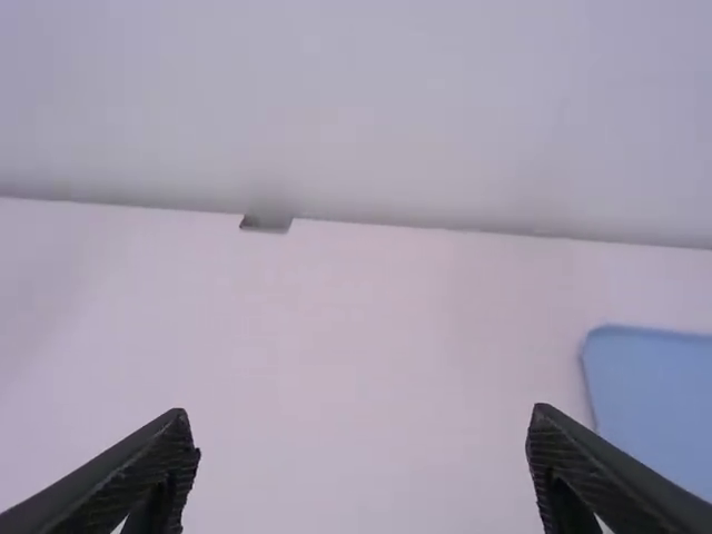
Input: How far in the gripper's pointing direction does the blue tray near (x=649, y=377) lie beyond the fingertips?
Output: 0.244m
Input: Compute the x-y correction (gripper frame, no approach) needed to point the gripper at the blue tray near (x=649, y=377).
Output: Right 0.264m, down 0.186m
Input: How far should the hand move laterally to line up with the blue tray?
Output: Right 0.264m
